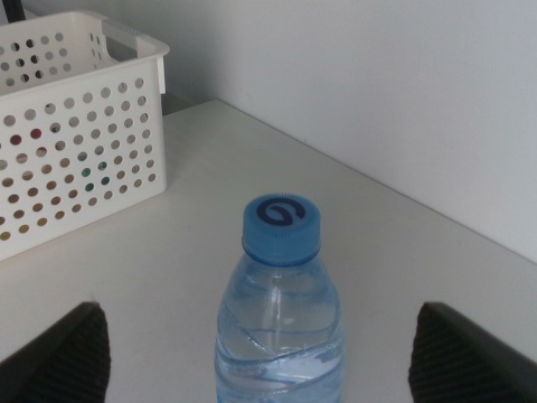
the white perforated plastic basket at 13,134 left-right offset relative to the gripper: Left by 0.175 metres
remaining TCP advance to the white perforated plastic basket at 13,134: 0.277 metres
